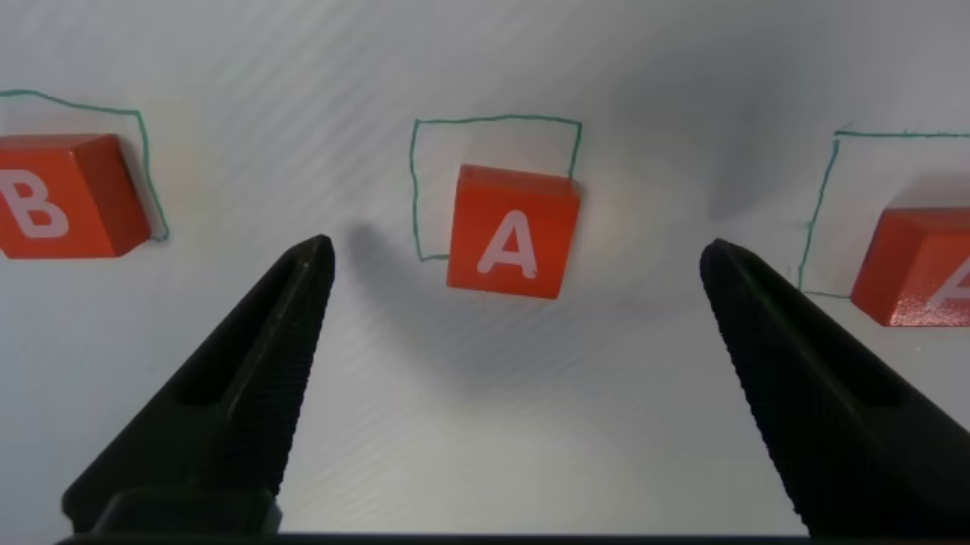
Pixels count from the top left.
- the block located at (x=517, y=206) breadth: 1.1 in
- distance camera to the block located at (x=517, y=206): 4.6 in
